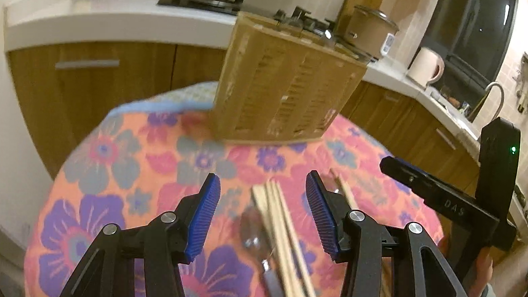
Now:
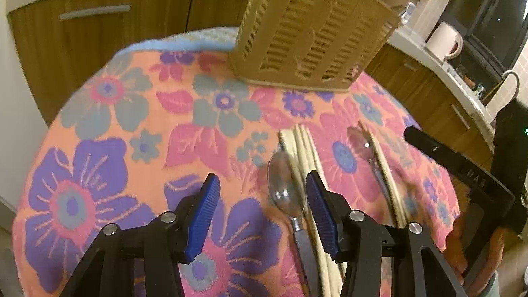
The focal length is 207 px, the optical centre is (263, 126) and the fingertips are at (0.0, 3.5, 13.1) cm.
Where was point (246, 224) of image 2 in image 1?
[223, 265]
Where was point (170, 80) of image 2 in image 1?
[157, 142]
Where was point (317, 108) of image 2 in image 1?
[289, 160]
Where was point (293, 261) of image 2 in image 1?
[264, 295]
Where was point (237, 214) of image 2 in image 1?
[216, 257]
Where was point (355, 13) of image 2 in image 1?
[319, 72]
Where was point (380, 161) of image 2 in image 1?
[350, 205]
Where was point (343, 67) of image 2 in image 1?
[313, 120]
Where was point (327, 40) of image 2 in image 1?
[294, 100]
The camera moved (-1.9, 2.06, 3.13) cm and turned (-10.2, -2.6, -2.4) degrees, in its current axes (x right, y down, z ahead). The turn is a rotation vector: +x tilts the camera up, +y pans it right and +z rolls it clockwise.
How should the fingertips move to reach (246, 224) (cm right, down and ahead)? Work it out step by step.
Match in image 1: (223, 265)
Lens distortion: too large to triangulate
Estimated depth ≈ 12.9 cm
Right of the camera ≈ -1.1 cm
Down from the camera ≈ 6.6 cm
Offset = (right, down, depth) - fingertips = (-1.1, 6.6, 12.9) - (0.0, 3.5, 13.1) = (-1.1, 3.1, -0.2) cm
Would the fingertips close on that exact spot? no
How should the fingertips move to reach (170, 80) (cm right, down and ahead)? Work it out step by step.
Match in image 1: (157, 142)
Lens distortion: too large to triangulate
Estimated depth ≈ 18.6 cm
Right of the camera ≈ -9.2 cm
Down from the camera ≈ -4.6 cm
Offset = (right, down, depth) - fingertips = (-9.2, -4.6, 18.6) - (0.0, 3.5, 13.1) = (-9.2, -8.1, 5.5) cm
Would the fingertips close on that exact spot? no
